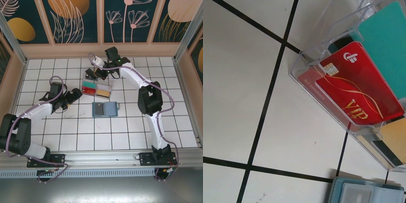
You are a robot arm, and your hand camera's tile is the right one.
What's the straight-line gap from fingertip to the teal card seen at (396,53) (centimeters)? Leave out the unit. 13.2
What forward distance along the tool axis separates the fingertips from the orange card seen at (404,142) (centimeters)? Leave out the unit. 12.6
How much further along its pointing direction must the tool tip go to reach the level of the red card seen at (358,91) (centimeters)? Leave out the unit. 10.3
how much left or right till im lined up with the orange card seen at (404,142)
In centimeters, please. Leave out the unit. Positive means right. 11.2
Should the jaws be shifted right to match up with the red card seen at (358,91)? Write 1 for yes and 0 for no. 1
